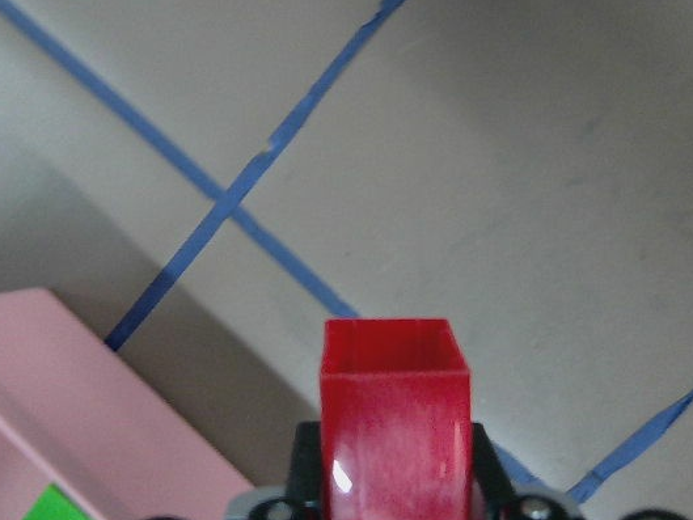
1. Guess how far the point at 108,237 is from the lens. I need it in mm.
342
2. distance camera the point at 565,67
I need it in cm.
28
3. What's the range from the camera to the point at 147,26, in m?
0.32
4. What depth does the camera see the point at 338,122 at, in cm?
31
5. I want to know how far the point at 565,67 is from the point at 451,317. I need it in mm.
133
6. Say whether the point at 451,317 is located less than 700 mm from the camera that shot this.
yes
